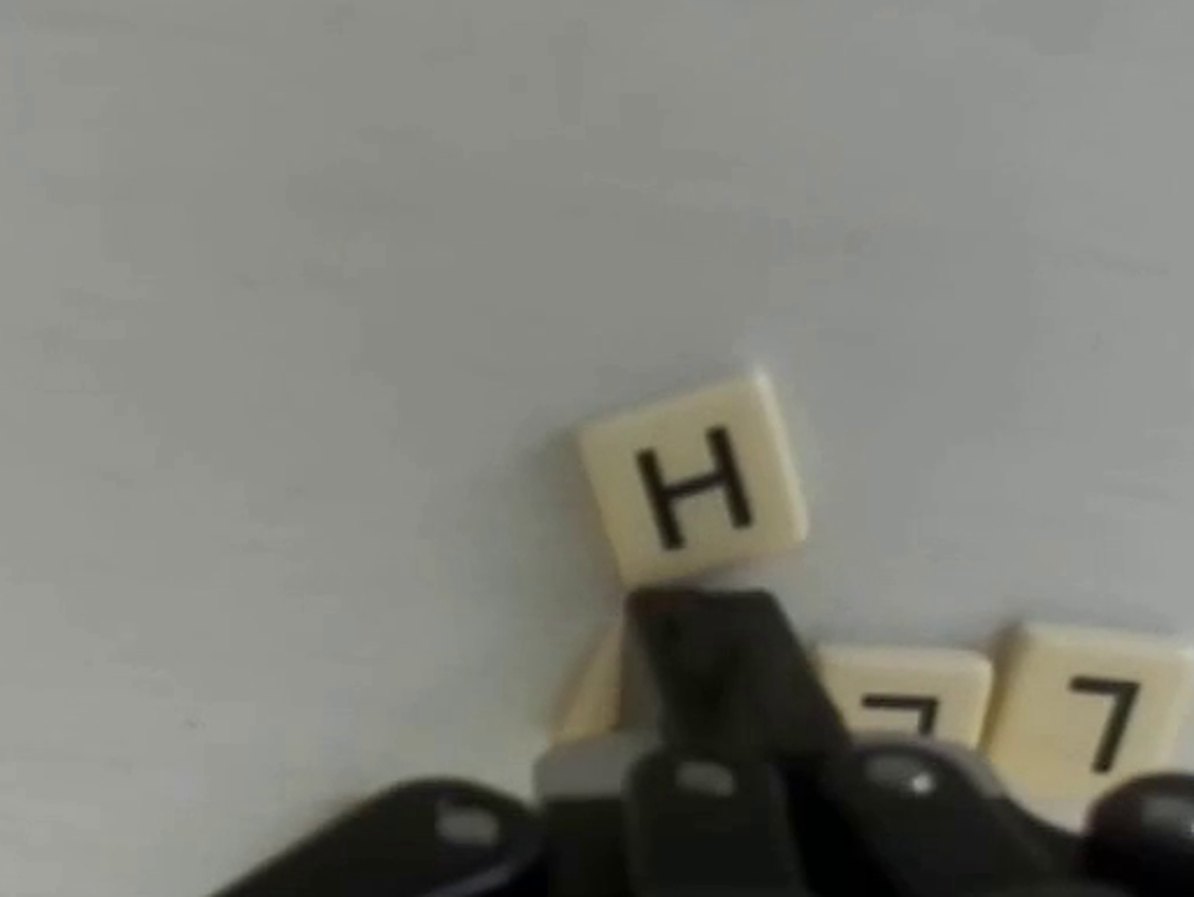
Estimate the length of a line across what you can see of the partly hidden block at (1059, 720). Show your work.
Physical size ≈ 2.0 cm
Edges: (995, 710), (1176, 739)
Size in pixels = √((1176 - 995)² + (739 - 710)²) = 183 px
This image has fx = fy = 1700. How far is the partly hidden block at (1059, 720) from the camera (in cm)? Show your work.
Distance = focal length · physical size / size in pixels = 1700 · 2.0 / 183 = 18.6 cm
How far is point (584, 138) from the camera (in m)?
0.153
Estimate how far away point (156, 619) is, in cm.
17.3
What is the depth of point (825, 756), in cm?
13.3
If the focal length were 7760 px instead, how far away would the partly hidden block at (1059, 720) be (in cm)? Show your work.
Distance = focal length · physical size / size in pixels = 7760 · 2.0 / 183 = 84.8 cm
